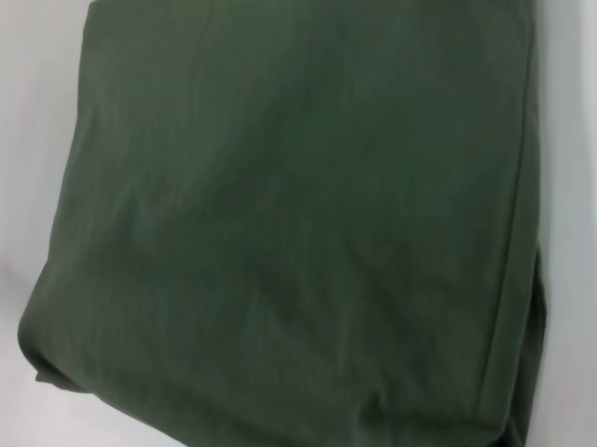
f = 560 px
Distance of point (432,116) from the lens in centimeters? Leave out the unit.
23
Distance of point (47,137) from the lens in centimeters? Leave out the unit.
40
Distance of point (490,237) from the lens in centimeters? Leave out the unit.
22
Distance of point (548,59) from the lens in centimeters? Leave out the unit.
23
Distance of point (533,332) from the lens in centimeters? Leave out the unit.
22
Distance of point (521,363) from the lens in centimeters? Leave out the unit.
22
